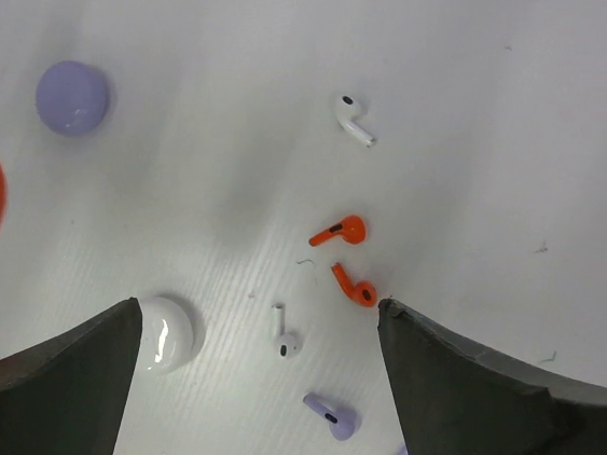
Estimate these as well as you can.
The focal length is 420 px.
Q1. Would the gripper be moving toward the white round disc at pixel <165, 331> if it traveled left?
A1. Yes

Q2. For the white round disc at pixel <165, 331> to end up at the purple disc at pixel <73, 97>, does it shift right or left?
A2. left

Q3. Does the white round disc at pixel <165, 331> need to move down or up in the image so that it reaches the purple disc at pixel <73, 97>?
A3. up

Q4. Relative to the white earbud at pixel <280, 334>, which way is the purple disc at pixel <73, 97> in the photo: right or left?
A4. left

Q5. Tell me whether the purple disc at pixel <73, 97> needs to go down or up in the image to reach the white earbud at pixel <280, 334>.
A5. down

